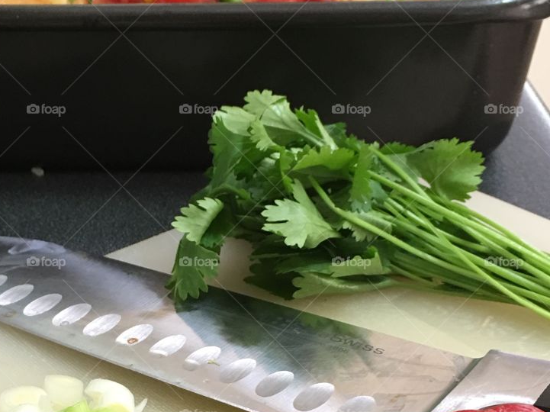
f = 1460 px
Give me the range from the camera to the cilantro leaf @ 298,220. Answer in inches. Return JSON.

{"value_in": 15.2}

